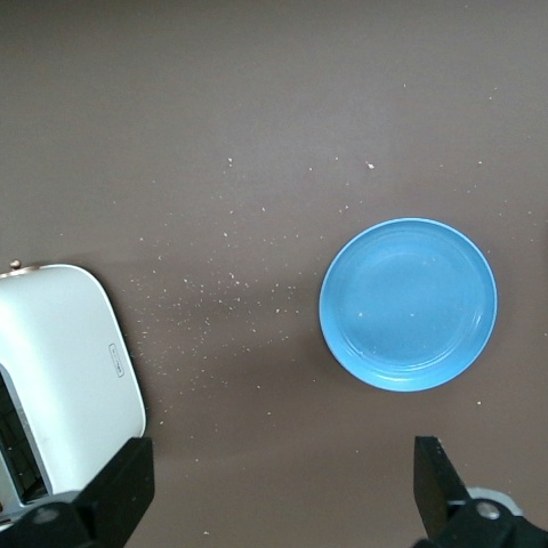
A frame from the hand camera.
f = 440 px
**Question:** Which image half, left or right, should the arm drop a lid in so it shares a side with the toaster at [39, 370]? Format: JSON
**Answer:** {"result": "left"}

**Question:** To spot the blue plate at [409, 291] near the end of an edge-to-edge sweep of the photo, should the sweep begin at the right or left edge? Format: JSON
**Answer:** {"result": "left"}

